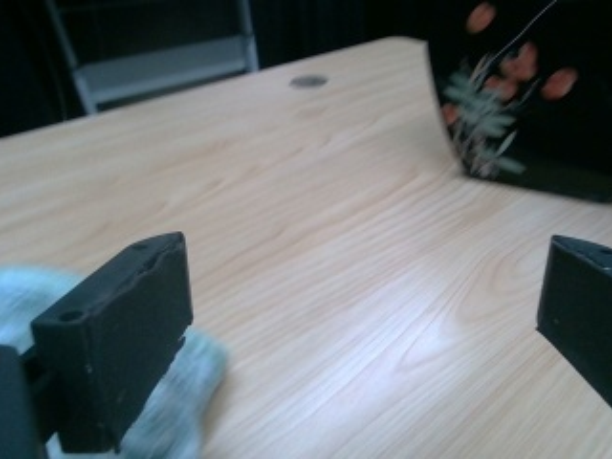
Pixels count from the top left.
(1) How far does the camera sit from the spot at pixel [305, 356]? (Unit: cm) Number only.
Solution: 20.4
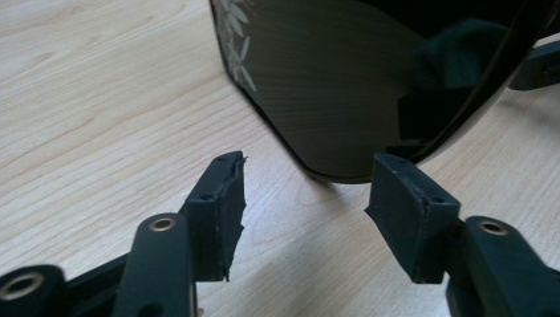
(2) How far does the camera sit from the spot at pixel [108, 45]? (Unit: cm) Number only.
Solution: 22.7
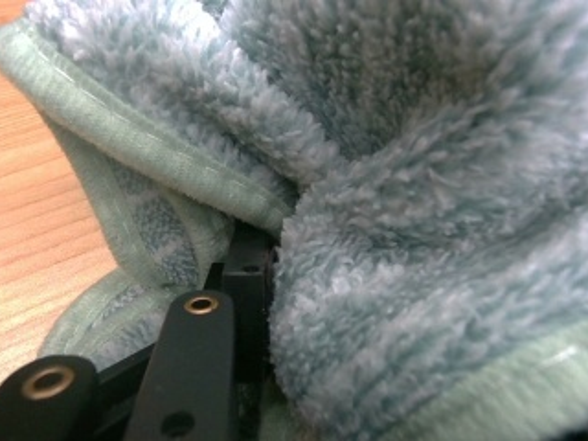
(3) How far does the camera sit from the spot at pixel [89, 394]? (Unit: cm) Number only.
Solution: 5.9
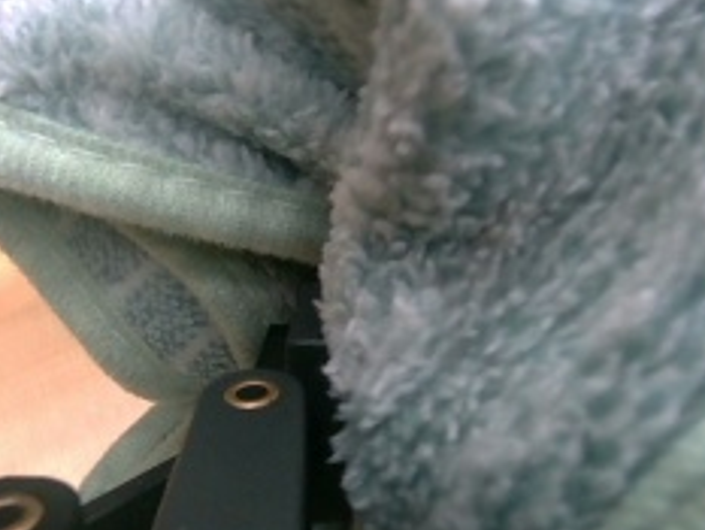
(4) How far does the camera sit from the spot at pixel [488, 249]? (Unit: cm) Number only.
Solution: 7.1
